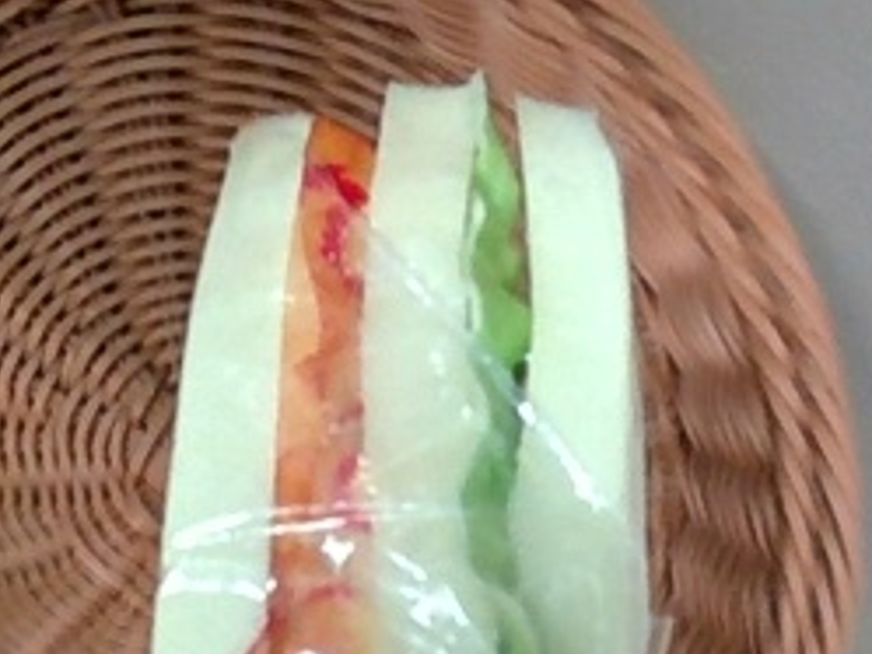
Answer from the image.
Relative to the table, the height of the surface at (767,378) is 5 cm.
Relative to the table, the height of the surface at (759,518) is 4 cm.
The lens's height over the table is 30 cm.
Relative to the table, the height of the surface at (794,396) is 5 cm.
